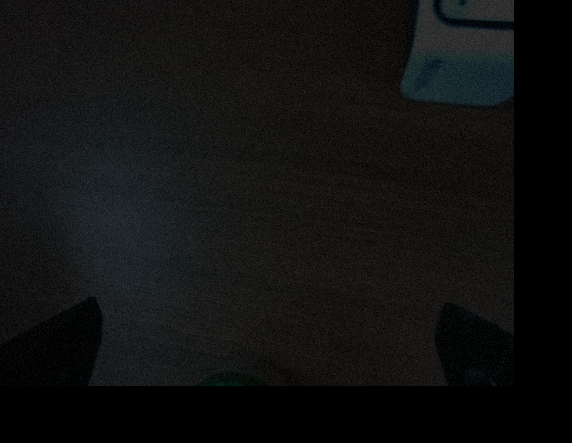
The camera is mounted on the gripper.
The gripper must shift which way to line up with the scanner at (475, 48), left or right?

right

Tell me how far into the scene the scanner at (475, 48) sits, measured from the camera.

24.8 cm

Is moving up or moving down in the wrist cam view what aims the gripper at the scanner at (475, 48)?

up

